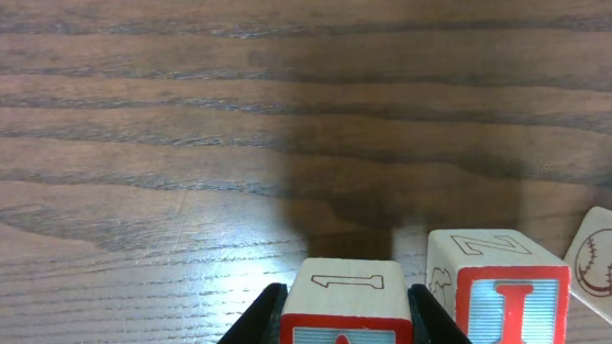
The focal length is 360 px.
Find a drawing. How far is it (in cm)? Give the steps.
Position in the image: (604, 265)
Endpoints: (605, 229), (605, 296)
Apparent span = 296 - 229 = 67 px
True span ≈ 2.0 cm
Depth = focal length * true span / apparent span = 360 * 2.0 / 67 = 10.7 cm
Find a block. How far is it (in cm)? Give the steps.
Position in the image: (345, 314)
Endpoints: (281, 316), (410, 316)
Apparent span = 410 - 281 = 129 px
True span ≈ 2.8 cm
Depth = focal length * true span / apparent span = 360 * 2.8 / 129 = 7.8 cm
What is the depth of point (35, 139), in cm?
11.4
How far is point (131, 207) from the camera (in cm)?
11.8
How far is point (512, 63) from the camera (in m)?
0.111
